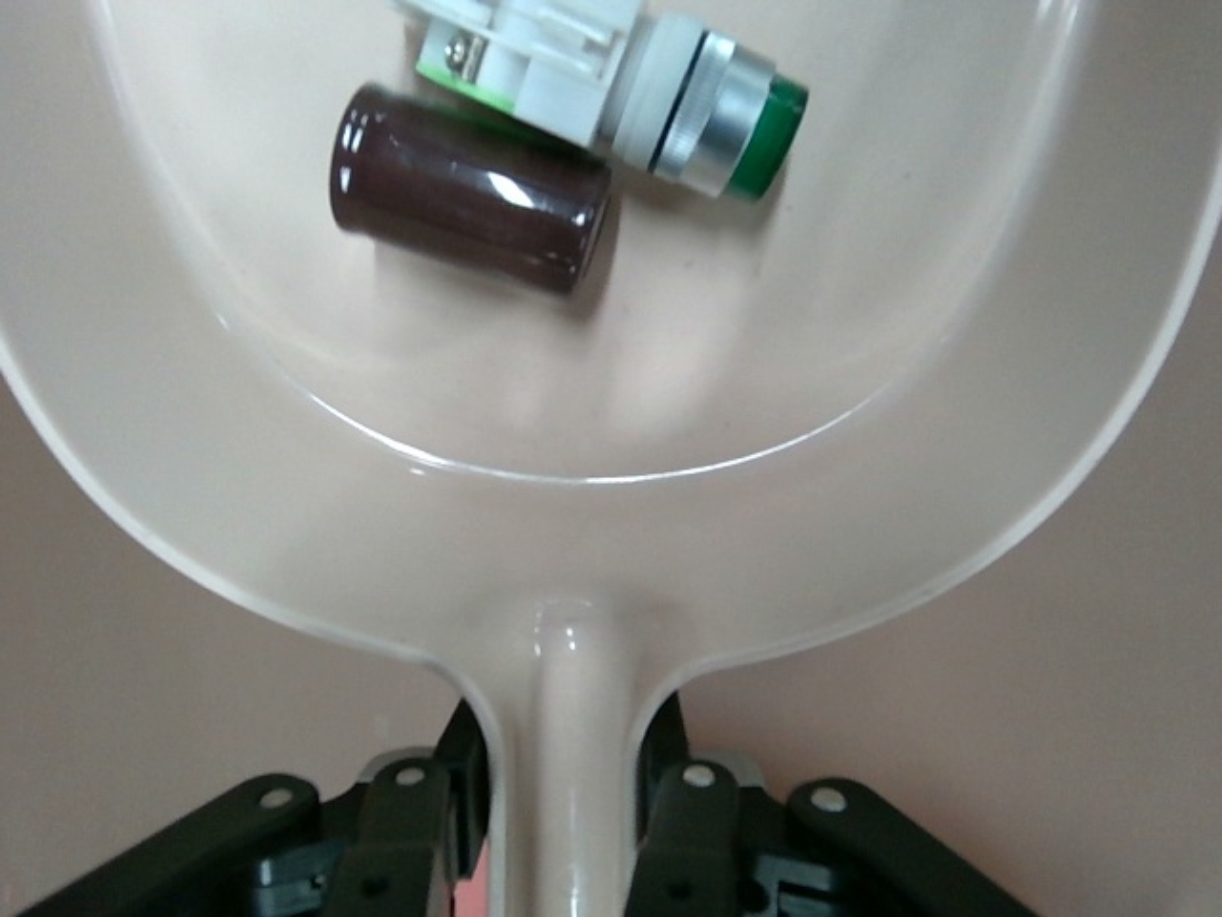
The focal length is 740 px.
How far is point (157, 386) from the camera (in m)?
0.156
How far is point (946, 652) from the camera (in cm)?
29.6
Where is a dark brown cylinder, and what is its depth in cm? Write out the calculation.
Location: (472, 188)
Edges: (333, 149), (598, 235)
Span in pixels = √((598 - 333)² + (235 - 149)²) = 279 px
Actual span ≈ 6.5 cm
Distance = focal length × actual span / span in pixels = 740 × 6.5 / 279 = 17.2 cm
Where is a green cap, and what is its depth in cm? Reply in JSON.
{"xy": [770, 140], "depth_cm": 16.3}
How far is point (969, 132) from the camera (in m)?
0.175
